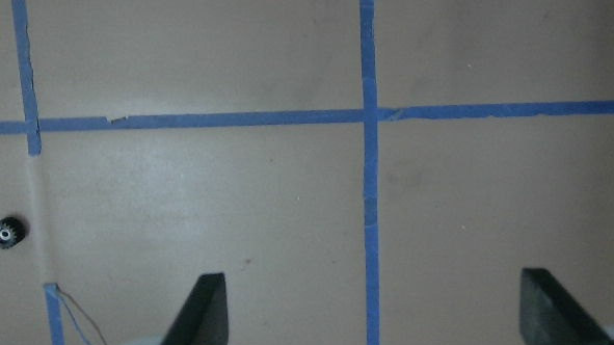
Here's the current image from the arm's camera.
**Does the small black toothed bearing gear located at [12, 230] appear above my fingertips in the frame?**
Yes.

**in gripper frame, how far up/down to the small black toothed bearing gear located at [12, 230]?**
Shift 55mm down.

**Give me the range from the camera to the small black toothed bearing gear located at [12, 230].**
Looks like 359mm.

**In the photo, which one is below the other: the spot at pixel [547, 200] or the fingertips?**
In the photo, the fingertips are below the spot at pixel [547, 200].

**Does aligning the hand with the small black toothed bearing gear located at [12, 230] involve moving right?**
no

